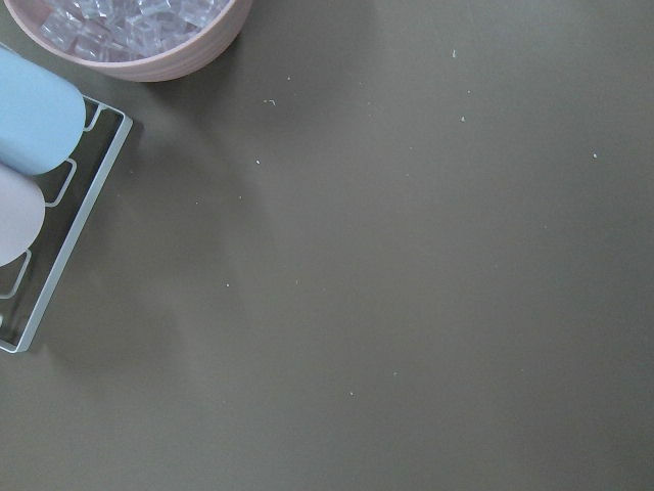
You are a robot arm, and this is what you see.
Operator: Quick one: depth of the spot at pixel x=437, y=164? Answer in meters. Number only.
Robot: 0.405
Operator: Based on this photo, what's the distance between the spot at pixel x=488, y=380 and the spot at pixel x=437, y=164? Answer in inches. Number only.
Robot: 7.2
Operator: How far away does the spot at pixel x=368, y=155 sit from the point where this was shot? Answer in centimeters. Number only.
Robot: 40.9
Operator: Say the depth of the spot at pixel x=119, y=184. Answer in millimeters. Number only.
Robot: 421
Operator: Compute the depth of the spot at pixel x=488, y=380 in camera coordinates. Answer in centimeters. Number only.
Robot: 38.3
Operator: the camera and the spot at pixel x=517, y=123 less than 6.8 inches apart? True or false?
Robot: False.
